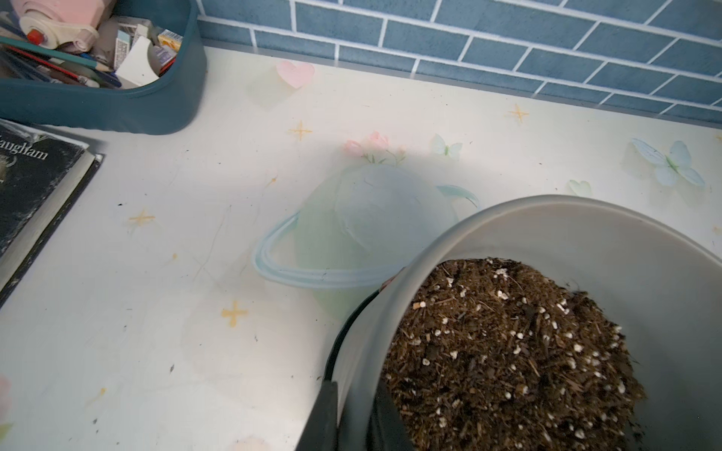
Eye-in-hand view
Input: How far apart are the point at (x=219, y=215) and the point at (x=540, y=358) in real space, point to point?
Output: 29.6 centimetres
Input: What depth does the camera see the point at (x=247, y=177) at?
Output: 29.1 centimetres
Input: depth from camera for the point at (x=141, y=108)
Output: 25.3 centimetres
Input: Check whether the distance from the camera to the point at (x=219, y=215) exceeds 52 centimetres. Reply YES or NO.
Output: NO
